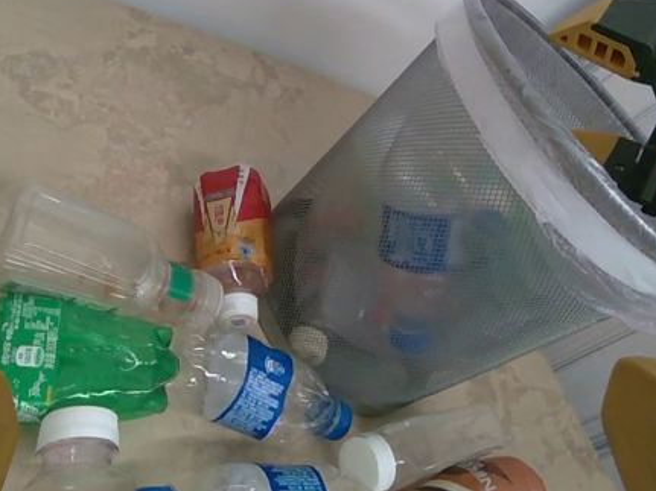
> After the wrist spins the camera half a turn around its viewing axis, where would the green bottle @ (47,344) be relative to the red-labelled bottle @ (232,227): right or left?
Right
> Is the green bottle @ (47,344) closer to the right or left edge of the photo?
Left
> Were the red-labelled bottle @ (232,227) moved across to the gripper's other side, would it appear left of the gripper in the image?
No
